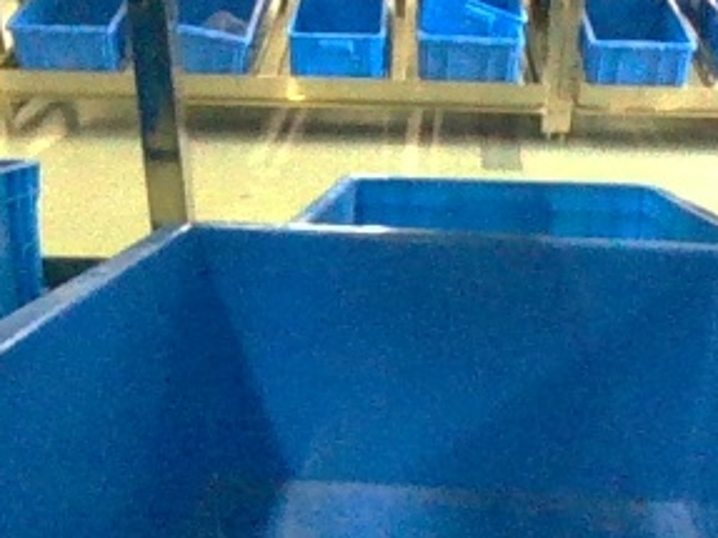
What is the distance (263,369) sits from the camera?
64.0 centimetres

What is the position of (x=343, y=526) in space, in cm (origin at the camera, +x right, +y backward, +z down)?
(-0.9, -59.6, 15.6)

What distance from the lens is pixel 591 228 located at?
103.5 cm

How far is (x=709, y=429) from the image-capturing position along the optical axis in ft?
1.926

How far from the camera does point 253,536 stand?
0.584 metres

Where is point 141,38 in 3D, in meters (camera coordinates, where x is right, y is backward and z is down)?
(-0.198, -0.980, -0.208)

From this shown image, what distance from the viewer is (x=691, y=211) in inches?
34.17

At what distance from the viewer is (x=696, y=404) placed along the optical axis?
0.612 m

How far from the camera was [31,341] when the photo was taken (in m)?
0.403

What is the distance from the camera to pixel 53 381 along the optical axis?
0.423m

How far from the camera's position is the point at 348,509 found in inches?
24.23

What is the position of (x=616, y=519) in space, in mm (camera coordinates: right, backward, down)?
(162, -607, 157)
